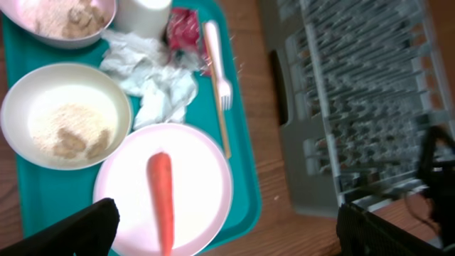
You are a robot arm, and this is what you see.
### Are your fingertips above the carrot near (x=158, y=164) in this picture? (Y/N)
N.

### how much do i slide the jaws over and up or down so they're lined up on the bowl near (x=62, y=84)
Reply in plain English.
Slide 19.6 cm to the left and 0.0 cm up.

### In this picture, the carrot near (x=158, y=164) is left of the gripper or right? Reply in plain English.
Going by the photo, left.

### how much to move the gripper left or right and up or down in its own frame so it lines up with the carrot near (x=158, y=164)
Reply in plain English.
Aligning the claw with the carrot near (x=158, y=164) in the gripper frame takes 9.1 cm to the left and 10.4 cm down.

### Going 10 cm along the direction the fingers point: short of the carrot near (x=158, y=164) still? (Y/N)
Y

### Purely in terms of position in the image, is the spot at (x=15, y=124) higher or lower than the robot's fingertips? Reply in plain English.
The spot at (x=15, y=124) is higher in the image.

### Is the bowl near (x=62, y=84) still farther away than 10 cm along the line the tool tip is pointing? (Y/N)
Y

